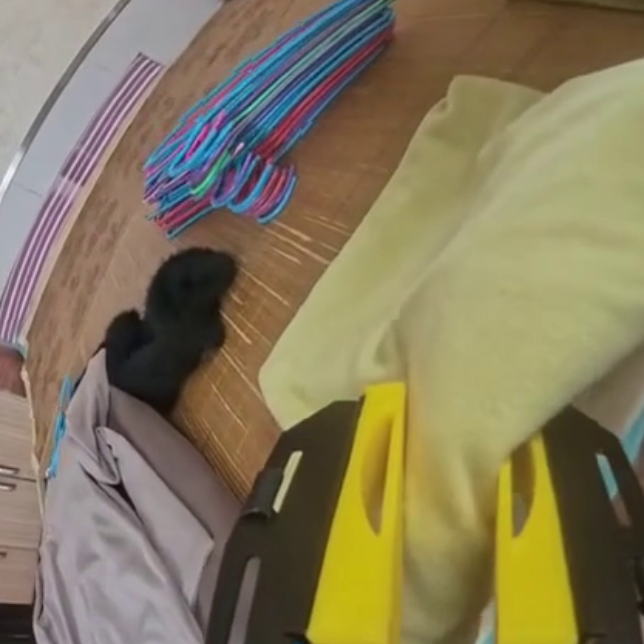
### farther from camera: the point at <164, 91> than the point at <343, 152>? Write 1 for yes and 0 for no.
1

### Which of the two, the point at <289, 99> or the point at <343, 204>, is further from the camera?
the point at <289, 99>

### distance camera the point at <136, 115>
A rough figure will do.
175 centimetres

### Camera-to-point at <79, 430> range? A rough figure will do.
49 centimetres

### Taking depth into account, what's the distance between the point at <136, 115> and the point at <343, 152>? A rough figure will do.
165 centimetres

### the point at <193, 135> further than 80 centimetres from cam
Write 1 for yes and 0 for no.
0

